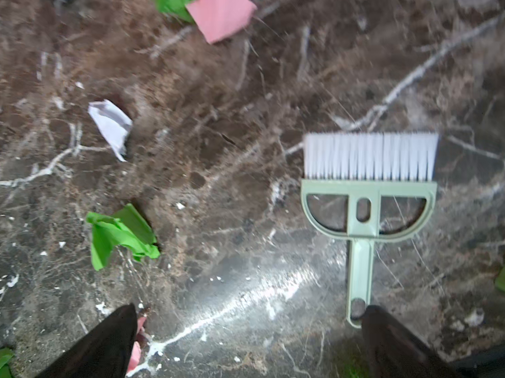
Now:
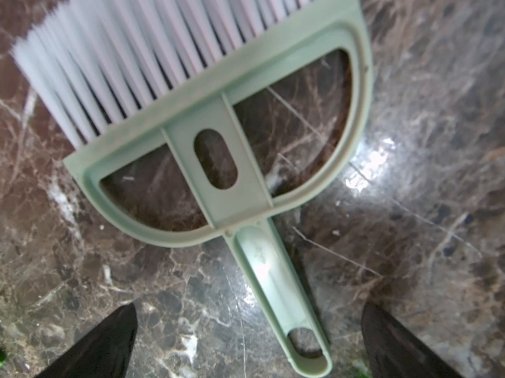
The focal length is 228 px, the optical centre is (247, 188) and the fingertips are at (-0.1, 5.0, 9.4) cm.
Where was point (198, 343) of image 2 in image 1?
[297, 290]
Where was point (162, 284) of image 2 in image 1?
[298, 251]
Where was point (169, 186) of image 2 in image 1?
[333, 209]
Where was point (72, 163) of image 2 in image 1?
[305, 183]
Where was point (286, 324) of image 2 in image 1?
[354, 294]
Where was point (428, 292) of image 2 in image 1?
[419, 304]
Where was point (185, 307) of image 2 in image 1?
[303, 267]
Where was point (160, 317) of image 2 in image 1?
[285, 267]
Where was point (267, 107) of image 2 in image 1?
[390, 202]
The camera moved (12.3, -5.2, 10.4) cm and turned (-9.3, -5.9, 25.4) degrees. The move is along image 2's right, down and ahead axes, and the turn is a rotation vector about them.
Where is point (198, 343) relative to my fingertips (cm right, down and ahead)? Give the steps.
Same point in image 1: (297, 290)
Lens distortion: small
Corrected for the turn = (297, 290) rotated by (9.3, 5.9, -25.4) degrees = (350, 217)
Parallax in x = 350 − 198 = 152 px
Pixels from centre = 350 − 247 = 103 px
Depth = (focal length × move right − pixels from centre × move ahead) ÷ parallax = (228 × 12.3 − 103 × 10.4) ÷ 152 = (2804.4 − 1071.2) ÷ 152 = 1733.2 ÷ 152 = 11.4 cm
Right of the camera ≈ -2.4 cm
Down from the camera ≈ 7.2 cm
Offset = (right, down, depth) − fingertips = (-2.4, 7.2, 11.4) − (-0.1, 5.0, 9.4) = (-2.3, 2.2, 2.0) cm
Between the fingers? no
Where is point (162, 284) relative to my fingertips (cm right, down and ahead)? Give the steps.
Same point in image 1: (298, 251)
Lens distortion: small
Corrected for the turn = (298, 251) rotated by (9.3, 5.9, -25.4) degrees = (336, 182)
Parallax in x = 336 − 162 = 174 px
Pixels from centre = 336 − 247 = 89 px
Depth = (focal length × move right − pixels from centre × move ahead) ÷ parallax = (228 × 12.3 − 89 × 10.4) ÷ 174 = (2804.4 − 925.6) ÷ 174 = 1878.8 ÷ 174 = 10.8 cm
Right of the camera ≈ -4.0 cm
Down from the camera ≈ 4.2 cm
Offset = (right, down, depth) − fingertips = (-4.0, 4.2, 10.8) − (-0.1, 5.0, 9.4) = (-3.9, -0.8, 1.4) cm
Between the fingers? no
